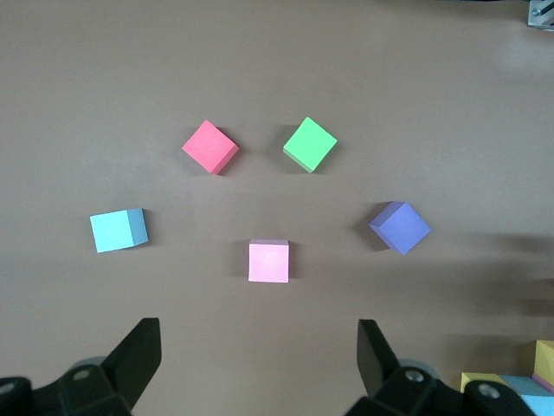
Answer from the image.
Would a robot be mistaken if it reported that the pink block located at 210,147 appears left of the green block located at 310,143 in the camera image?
No

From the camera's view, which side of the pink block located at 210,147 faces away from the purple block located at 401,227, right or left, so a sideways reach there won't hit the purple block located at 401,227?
Left

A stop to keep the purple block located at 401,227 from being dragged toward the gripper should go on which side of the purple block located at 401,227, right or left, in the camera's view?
Left

